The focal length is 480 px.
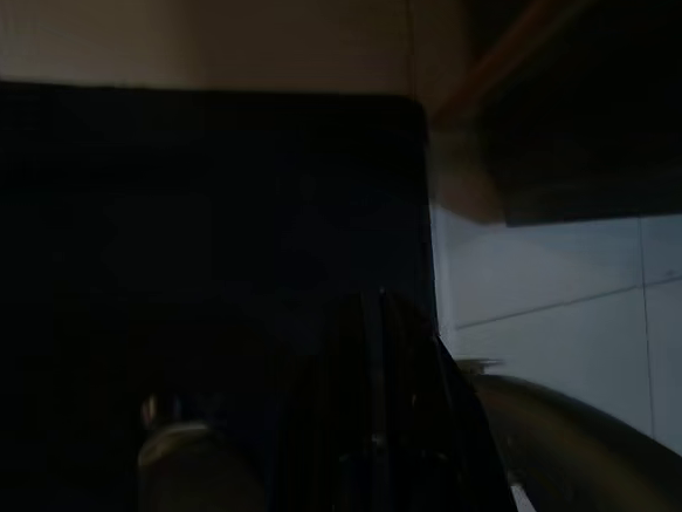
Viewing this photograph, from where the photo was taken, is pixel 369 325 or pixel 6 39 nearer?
pixel 369 325

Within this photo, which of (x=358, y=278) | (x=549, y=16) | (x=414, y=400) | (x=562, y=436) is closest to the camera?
(x=414, y=400)

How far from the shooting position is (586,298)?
960mm

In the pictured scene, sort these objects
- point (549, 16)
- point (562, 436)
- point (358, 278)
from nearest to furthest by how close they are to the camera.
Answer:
1. point (562, 436)
2. point (549, 16)
3. point (358, 278)

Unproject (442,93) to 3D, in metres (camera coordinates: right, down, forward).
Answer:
(0.180, -0.288, 0.841)

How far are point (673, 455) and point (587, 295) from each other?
806 mm

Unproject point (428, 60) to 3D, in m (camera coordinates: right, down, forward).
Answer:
(0.154, -0.343, 0.833)

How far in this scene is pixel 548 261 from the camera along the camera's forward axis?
91.9cm

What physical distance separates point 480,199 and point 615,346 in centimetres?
45.6

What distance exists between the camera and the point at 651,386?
39.91 inches

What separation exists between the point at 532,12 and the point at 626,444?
0.485m

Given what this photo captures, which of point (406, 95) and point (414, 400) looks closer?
point (414, 400)

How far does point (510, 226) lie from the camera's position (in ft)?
2.919

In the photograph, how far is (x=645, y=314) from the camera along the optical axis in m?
1.013

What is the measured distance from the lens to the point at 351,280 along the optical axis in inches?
29.73

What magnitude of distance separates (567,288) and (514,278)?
0.144 metres

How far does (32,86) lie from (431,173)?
0.594m

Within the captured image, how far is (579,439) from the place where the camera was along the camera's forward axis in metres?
0.264

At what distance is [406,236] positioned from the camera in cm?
79.8

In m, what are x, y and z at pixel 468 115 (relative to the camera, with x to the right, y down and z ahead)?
(0.227, -0.250, 0.845)

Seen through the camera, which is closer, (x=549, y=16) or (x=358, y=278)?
(x=549, y=16)

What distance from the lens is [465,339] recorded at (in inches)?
32.68

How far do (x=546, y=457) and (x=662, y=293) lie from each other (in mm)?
965
